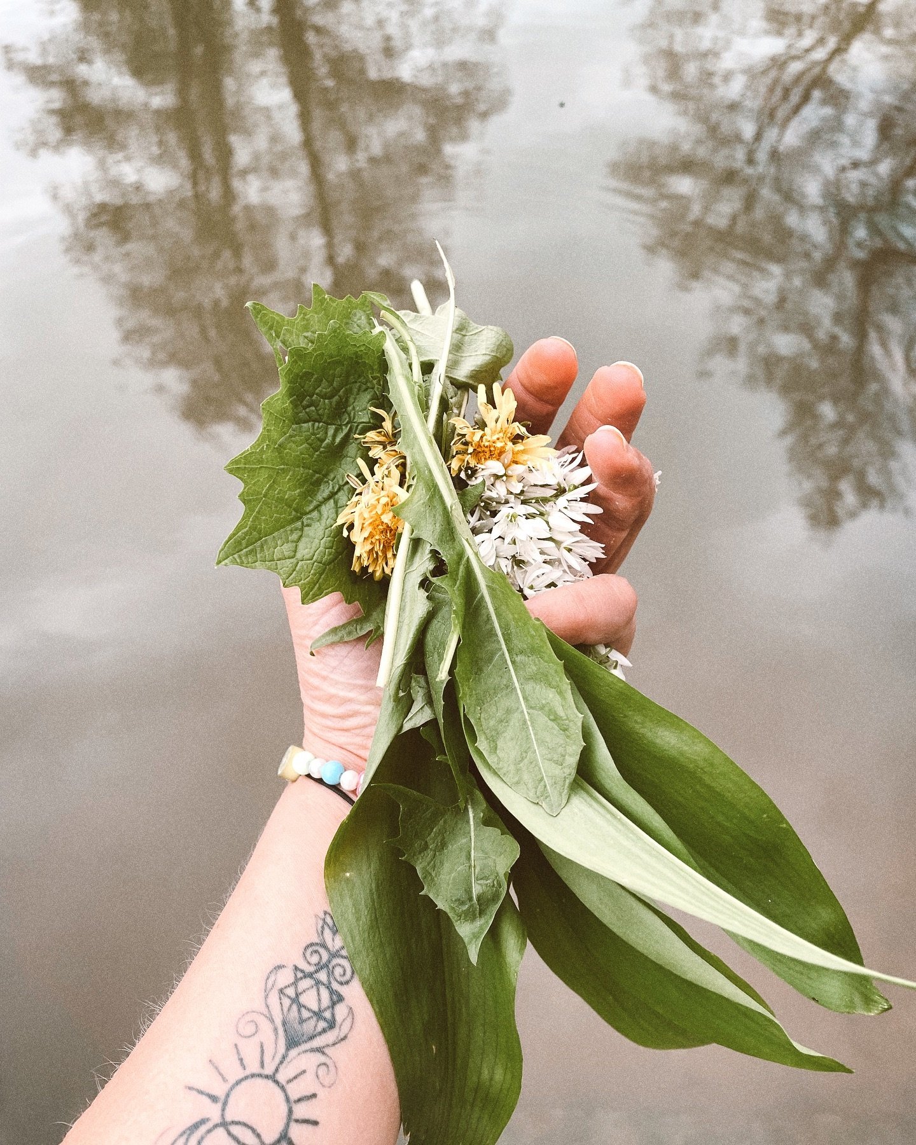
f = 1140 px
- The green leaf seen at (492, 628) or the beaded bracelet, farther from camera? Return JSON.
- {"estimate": "beaded bracelet"}
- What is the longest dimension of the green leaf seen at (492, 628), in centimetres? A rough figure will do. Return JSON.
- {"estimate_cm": 14}
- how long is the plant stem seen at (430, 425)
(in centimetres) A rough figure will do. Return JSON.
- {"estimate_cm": 13}
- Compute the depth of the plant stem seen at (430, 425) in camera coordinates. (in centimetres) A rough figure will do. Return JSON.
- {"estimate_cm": 34}
